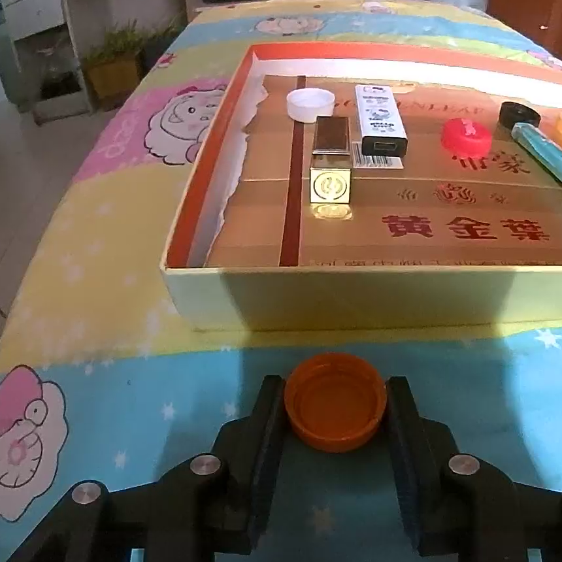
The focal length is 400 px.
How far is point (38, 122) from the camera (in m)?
1.374
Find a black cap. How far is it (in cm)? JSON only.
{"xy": [520, 116], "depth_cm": 24.0}
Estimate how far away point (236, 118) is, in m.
0.218
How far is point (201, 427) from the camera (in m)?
0.117
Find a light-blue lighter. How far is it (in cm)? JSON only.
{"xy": [561, 158], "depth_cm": 20.3}
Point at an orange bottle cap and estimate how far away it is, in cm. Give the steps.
Location: (336, 410)
Endpoints: (335, 352), (335, 453)
Span in pixels = 453 - 352 = 101 px
True span ≈ 3.1 cm
Distance from the camera = focal length × true span / span in pixels = 400 × 3.1 / 101 = 12.3 cm
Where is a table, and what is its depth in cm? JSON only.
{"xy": [97, 240], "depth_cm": 17.1}
